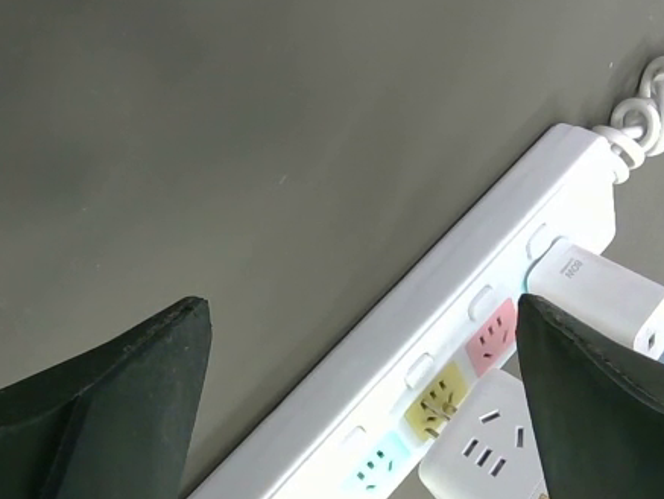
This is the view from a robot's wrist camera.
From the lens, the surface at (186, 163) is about 18.1 centimetres away.
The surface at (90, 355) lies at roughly 10.6 centimetres from the camera.
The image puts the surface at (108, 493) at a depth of 9.5 centimetres.
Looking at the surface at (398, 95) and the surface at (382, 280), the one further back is the surface at (382, 280).
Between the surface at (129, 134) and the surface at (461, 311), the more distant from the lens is the surface at (461, 311).
